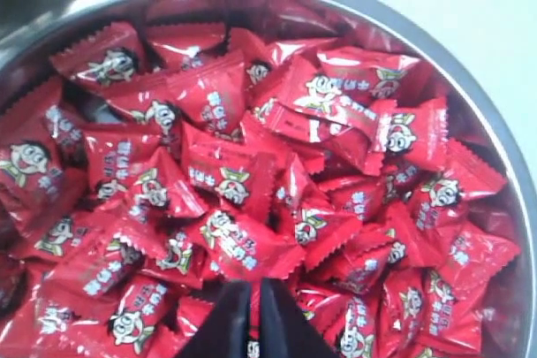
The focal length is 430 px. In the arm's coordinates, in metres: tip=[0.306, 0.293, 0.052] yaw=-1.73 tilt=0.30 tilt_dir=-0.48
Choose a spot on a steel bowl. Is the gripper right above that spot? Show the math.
Steel bowl: at (511, 186)
Going straight down, the gripper lands at: (246, 277)
Offset right in the image ≈ 0.099 m
Offset up in the image ≈ 0.033 m
Image right, in the arm's axes = (cos(yaw), sin(yaw)) = (cos(-1.73), sin(-1.73)) = (-0.159, -0.987)
Image up, in the arm's axes = (-sin(yaw), cos(yaw)) = (0.987, -0.159)
Move = offset right × image right + offset up × image up = 0.099 × (-0.159, -0.987) + 0.033 × (0.987, -0.159) = (0.017, -0.103) m
New position = tip + move = (0.306, 0.293) + (0.017, -0.103) = (0.323, 0.190) m
Distance to move = √(0.017² + (-0.103)²) = 0.104 m
Lined up (within 0.02 m)? 0.104 ≥ 0.02, so no
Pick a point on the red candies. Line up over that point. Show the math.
Red candies: at (233, 186)
Going straight down, the gripper lands at: (246, 277)
Offset right in the image ≈ -0.004 m
Offset up in the image ≈ 0.032 m
Image right, in the arm's axes = (cos(yaw), sin(yaw)) = (cos(-1.73), sin(-1.73)) = (-0.159, -0.987)
Image up, in the arm's axes = (-sin(yaw), cos(yaw)) = (0.987, -0.159)
Move = offset right × image right + offset up × image up = -0.004 × (-0.159, -0.987) + 0.032 × (0.987, -0.159) = (0.032, -0.001) m
New position = tip + move = (0.306, 0.293) + (0.032, -0.001) = (0.338, 0.292) m
Distance to move = √(0.032² + (-0.001)²) = 0.032 m
Lined up before the move (within 0.02 m)? 0.032 ≥ 0.02, so no
